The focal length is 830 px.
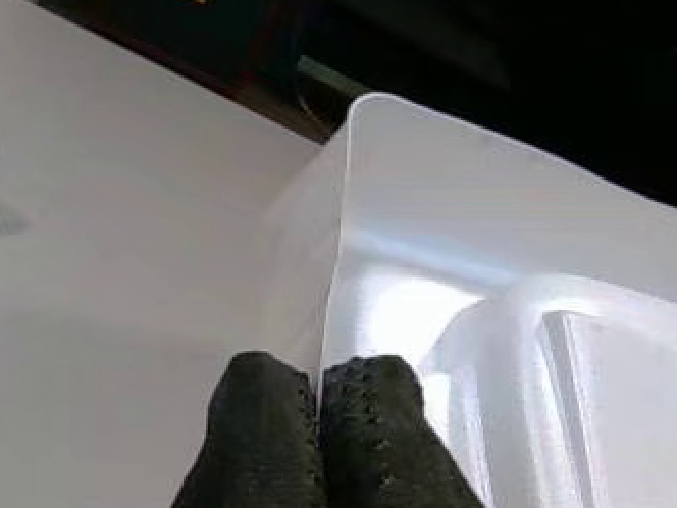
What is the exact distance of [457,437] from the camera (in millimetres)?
132

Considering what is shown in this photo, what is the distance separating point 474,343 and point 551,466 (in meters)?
0.03

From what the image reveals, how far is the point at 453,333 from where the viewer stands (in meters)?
0.14

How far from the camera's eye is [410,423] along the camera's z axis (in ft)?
0.25

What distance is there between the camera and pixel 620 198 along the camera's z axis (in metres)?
0.17

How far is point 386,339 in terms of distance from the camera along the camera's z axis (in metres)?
0.14

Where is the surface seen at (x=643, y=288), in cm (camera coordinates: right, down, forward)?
(6.0, 0.7, 17.3)

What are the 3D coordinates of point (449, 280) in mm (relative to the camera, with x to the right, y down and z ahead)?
(20, 5, 155)

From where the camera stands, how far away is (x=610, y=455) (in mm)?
122

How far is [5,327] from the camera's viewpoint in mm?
309

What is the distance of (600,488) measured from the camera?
118 millimetres

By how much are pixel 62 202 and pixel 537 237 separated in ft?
1.04

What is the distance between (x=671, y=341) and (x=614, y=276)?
0.03 m

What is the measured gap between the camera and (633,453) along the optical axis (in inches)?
4.93

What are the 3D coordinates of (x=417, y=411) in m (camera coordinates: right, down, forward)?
(0.007, 0.015, 0.081)
